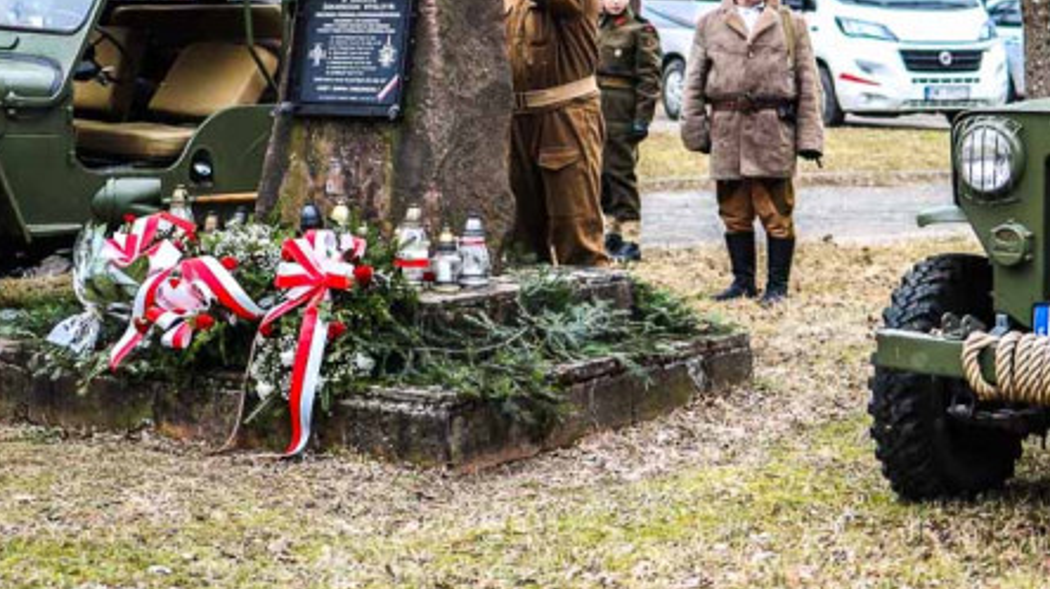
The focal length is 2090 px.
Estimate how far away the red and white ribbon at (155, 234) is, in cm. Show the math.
Edges: (106, 252), (194, 224)
Actual span ≈ 34.0 cm
Span in the image = sqrt((194 - 106)^2 + (252 - 224)^2) = 92 px
Distance = focal length * actual span / span in the image = 2090 * 34.0 / 92 = 772.4 cm
